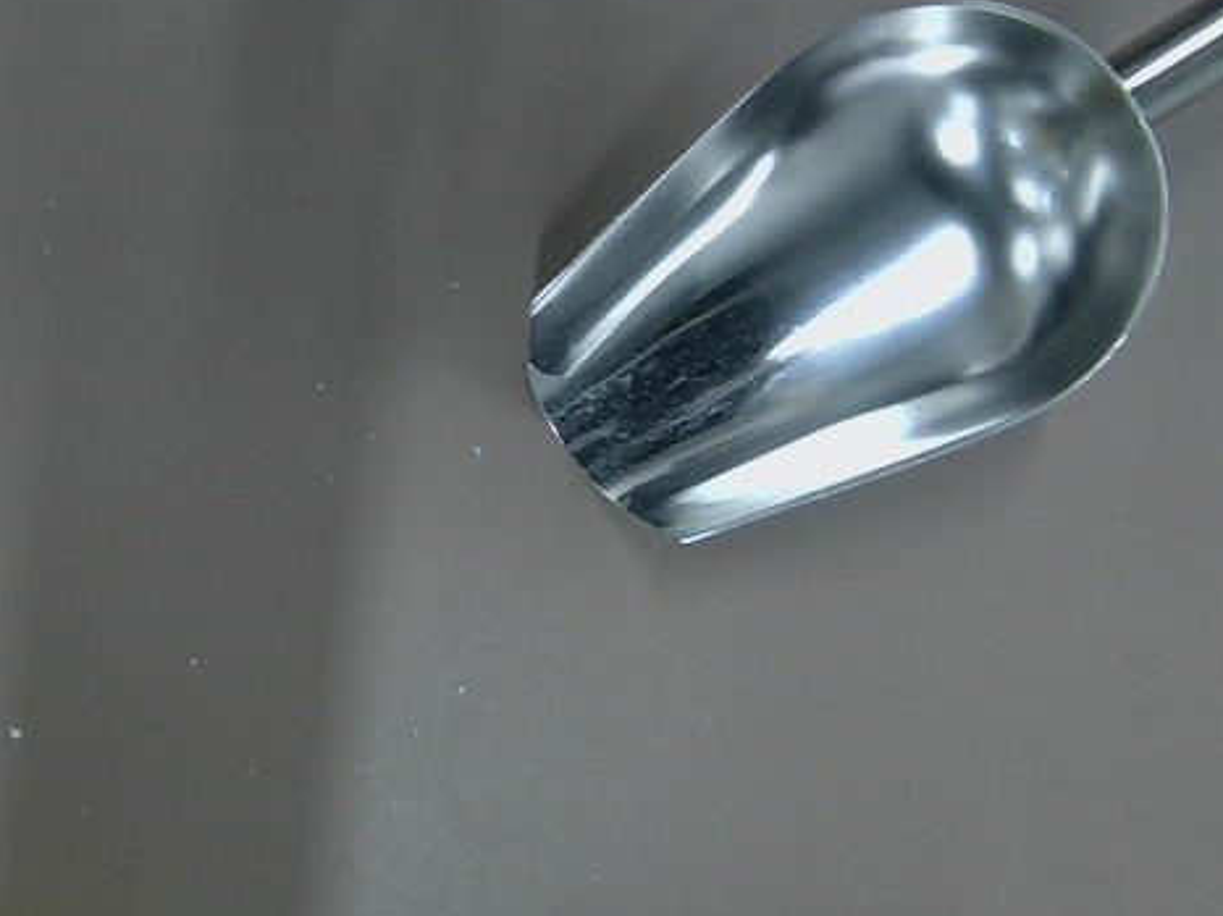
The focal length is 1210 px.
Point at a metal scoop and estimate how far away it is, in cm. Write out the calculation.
Position in the image: (906, 242)
Edges: (881, 15), (1038, 407)
Apparent span = √((1038 − 881)² + (407 − 15)²) = 422 px
True span ≈ 9.5 cm
Distance = focal length × true span ÷ apparent span = 1210 × 9.5 ÷ 422 = 27.2 cm
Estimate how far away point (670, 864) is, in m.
0.317
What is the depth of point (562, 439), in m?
0.306
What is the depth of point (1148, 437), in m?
0.307
